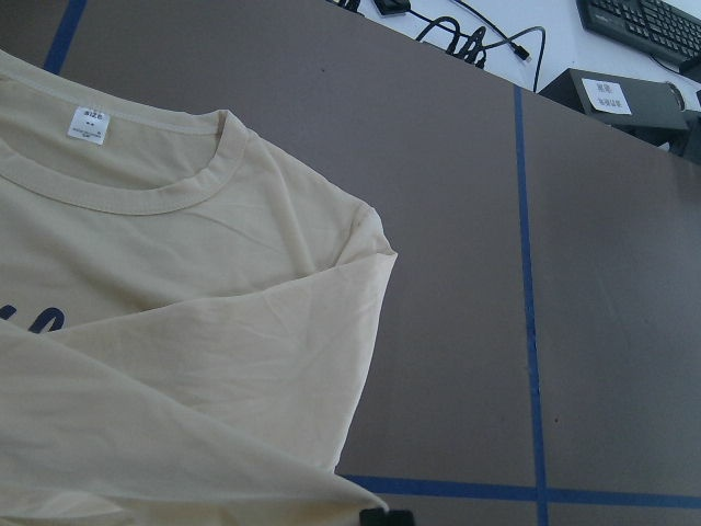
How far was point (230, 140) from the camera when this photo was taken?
37.1 centimetres

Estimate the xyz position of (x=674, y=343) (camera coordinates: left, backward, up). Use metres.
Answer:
(-0.330, -0.518, -0.079)

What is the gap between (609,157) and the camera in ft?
1.88

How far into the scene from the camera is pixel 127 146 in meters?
0.34

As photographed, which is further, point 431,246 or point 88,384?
point 431,246

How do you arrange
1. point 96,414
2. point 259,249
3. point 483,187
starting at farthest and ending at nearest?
point 483,187 → point 259,249 → point 96,414

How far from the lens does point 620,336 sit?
486mm

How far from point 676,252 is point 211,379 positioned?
20.74 inches

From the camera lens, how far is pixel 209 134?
0.37 metres

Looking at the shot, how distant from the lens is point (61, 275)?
0.970 ft

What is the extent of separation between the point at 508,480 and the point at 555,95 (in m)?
0.51

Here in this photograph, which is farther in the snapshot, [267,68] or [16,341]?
[267,68]

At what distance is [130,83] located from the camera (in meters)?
0.35

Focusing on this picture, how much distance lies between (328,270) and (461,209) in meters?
0.15

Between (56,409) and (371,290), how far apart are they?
0.20 metres

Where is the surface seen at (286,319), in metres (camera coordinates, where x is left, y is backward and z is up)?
(0.043, -0.342, -0.036)

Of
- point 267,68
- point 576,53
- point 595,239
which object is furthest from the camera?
point 576,53

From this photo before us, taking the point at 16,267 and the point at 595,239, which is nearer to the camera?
the point at 16,267

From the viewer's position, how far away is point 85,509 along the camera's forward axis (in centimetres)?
24.7

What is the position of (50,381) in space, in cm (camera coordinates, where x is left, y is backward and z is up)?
(15.2, -25.7, -5.9)

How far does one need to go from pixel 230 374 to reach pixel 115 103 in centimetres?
19.9

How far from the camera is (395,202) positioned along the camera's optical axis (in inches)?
16.62

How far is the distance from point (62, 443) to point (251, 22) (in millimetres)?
338
